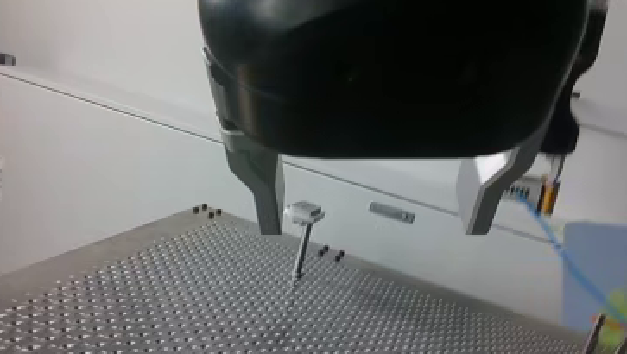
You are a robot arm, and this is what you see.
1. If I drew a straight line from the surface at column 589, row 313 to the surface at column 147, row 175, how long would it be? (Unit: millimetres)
The surface at column 589, row 313 and the surface at column 147, row 175 are 1204 mm apart.
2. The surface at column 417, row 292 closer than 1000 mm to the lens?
yep
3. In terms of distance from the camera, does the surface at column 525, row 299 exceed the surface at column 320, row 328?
yep
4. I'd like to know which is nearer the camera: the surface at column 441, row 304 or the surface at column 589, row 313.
In this photo, of the surface at column 441, row 304 and the surface at column 589, row 313, the one closer to the camera is the surface at column 441, row 304.
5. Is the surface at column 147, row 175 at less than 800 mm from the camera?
nope
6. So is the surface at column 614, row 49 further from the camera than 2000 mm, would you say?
nope
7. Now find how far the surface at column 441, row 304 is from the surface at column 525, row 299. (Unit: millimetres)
The distance from the surface at column 525, row 299 to the surface at column 441, row 304 is 574 mm.
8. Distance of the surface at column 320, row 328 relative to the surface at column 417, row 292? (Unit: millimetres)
The Euclidean distance from the surface at column 417, row 292 to the surface at column 320, row 328 measures 236 mm.
